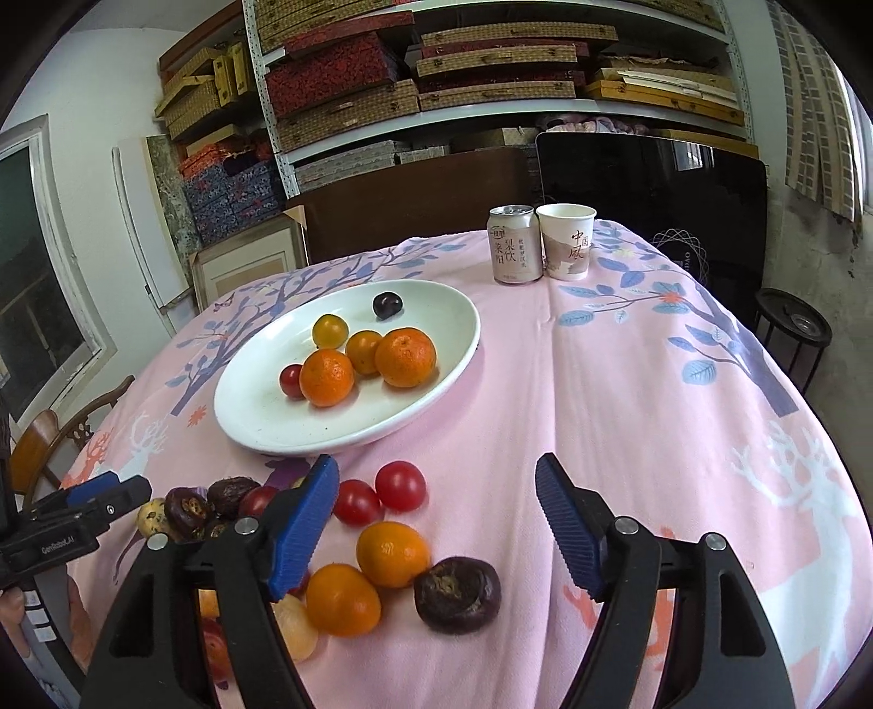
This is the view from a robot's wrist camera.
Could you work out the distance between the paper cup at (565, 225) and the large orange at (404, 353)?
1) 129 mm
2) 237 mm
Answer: 2
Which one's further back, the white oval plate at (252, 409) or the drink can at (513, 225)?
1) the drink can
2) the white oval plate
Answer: 1
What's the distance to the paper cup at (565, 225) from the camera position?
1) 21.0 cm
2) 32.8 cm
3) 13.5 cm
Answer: 2
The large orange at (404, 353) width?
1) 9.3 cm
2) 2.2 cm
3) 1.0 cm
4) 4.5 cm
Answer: 4
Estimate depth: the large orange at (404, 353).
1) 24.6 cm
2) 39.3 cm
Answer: 1
